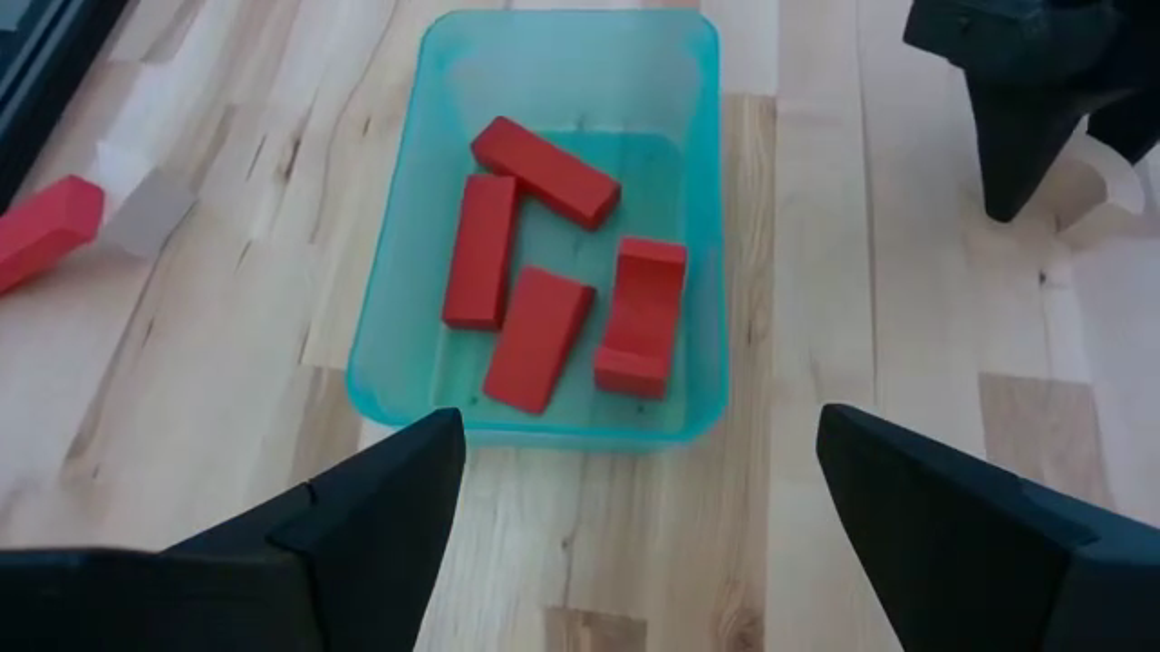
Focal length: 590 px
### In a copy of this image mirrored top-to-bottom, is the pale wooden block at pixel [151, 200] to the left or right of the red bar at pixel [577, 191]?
Left.

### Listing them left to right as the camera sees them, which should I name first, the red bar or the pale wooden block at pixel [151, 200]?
The pale wooden block.

